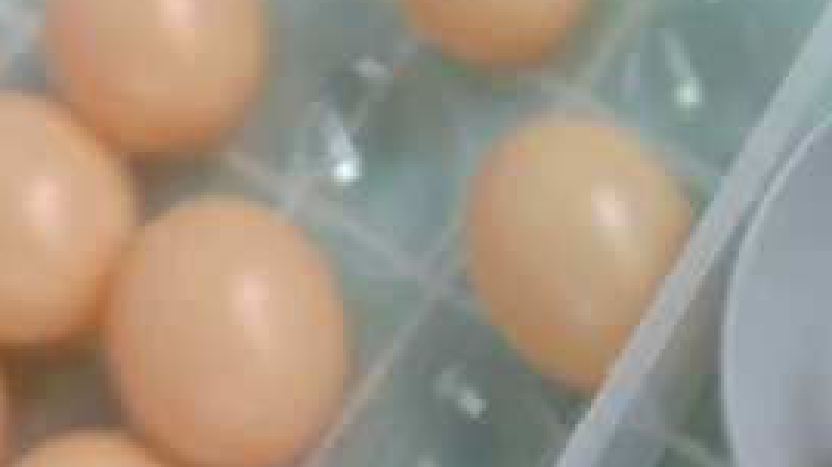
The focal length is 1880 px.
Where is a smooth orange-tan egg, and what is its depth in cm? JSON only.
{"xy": [583, 221], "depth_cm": 33.1}
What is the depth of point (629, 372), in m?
0.297
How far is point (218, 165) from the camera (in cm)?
39.5
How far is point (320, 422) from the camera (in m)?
0.351
